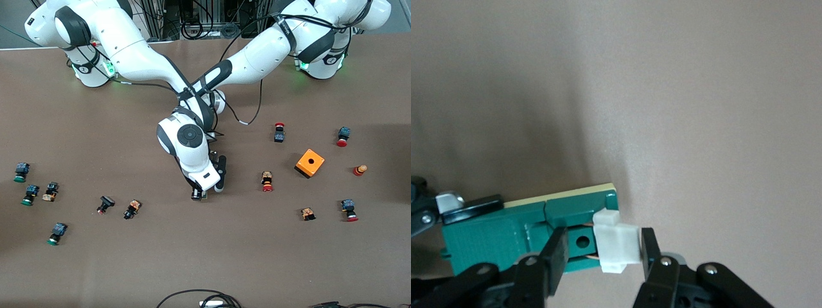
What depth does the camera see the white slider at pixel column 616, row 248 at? 6.2 in
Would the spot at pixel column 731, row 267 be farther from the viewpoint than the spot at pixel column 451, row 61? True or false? true
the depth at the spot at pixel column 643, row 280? 8.9 in
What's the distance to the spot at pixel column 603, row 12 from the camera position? 7.6 in
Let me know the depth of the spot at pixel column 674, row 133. 8.4 in
